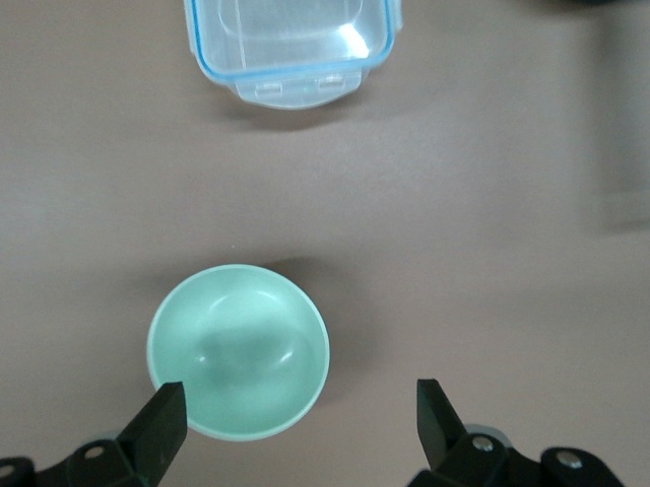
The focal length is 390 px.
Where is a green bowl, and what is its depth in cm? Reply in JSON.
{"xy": [238, 334], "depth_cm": 32.4}
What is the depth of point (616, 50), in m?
0.31
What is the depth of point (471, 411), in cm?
33.3
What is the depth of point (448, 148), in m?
0.32
